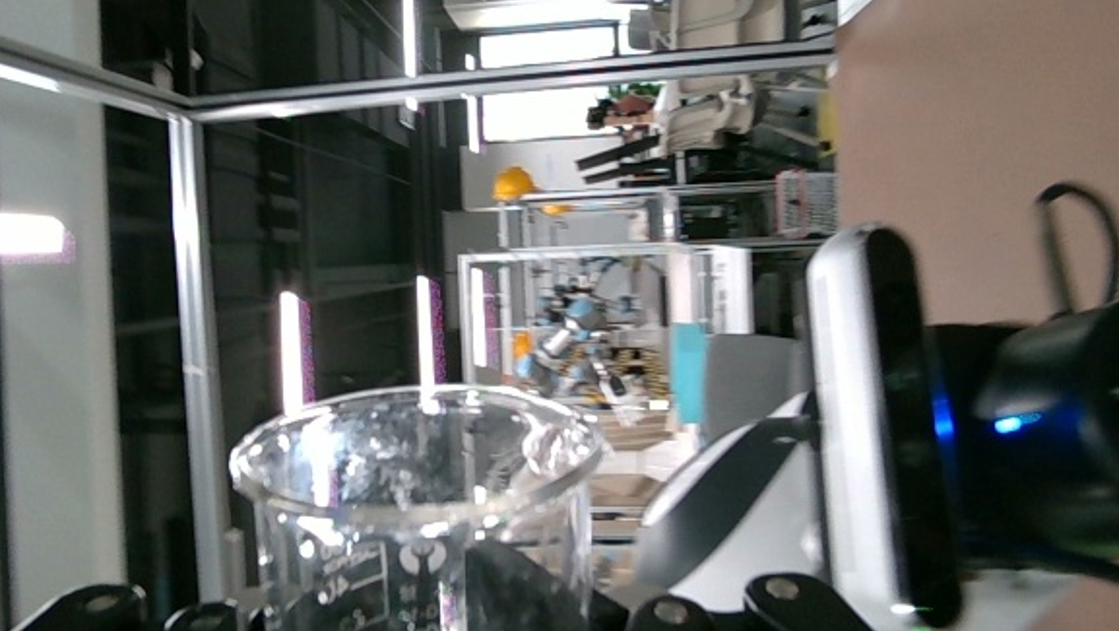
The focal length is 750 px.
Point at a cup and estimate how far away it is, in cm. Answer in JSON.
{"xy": [423, 513], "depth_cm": 9.4}
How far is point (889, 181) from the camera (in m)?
1.019
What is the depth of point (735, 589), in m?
0.205
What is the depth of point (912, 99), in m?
0.927
